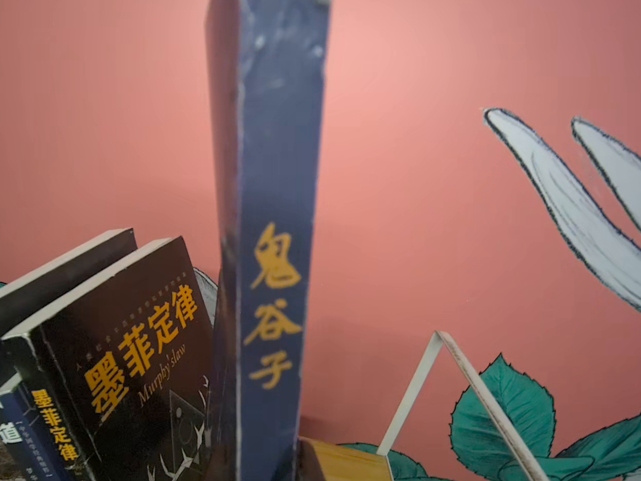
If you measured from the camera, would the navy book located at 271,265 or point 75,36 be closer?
The navy book located at 271,265.

